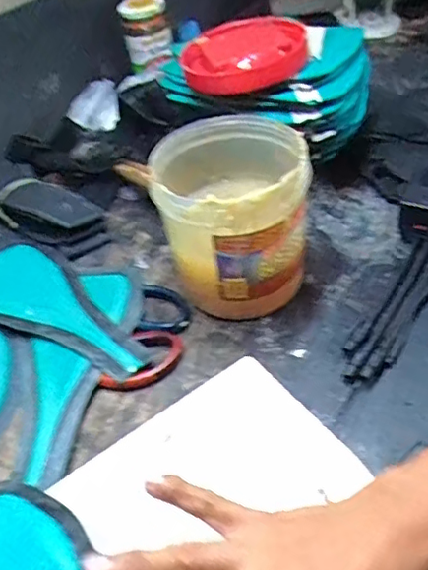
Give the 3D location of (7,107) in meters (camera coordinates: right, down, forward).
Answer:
(-0.243, -0.208, 0.680)

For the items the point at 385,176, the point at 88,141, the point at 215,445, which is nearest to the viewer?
the point at 215,445

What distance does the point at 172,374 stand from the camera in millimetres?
457

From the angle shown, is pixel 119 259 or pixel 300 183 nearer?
pixel 300 183

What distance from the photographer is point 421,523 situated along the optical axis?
29.0 centimetres

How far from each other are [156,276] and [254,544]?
288mm

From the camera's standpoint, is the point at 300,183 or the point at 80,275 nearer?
the point at 300,183

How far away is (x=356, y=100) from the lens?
542 millimetres

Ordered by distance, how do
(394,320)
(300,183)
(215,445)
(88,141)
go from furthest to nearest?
(88,141) > (394,320) > (300,183) > (215,445)

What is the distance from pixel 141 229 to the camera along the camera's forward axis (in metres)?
0.587

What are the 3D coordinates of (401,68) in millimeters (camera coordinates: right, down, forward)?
(242, -279, 727)

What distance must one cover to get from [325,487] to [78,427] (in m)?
0.182

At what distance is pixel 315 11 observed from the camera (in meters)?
0.850

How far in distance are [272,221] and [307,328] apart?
0.351ft

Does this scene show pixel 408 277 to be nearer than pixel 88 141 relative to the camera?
Yes

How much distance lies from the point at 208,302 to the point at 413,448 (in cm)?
19.5

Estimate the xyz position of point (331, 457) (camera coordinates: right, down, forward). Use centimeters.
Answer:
(7.4, 10.9, 37.0)

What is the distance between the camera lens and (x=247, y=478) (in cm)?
36.5

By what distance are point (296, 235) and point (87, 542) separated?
0.257 metres

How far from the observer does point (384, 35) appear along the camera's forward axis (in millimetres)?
798

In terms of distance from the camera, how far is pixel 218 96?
1.758ft

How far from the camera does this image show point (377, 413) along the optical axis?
409 millimetres

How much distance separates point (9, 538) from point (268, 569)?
0.163 metres
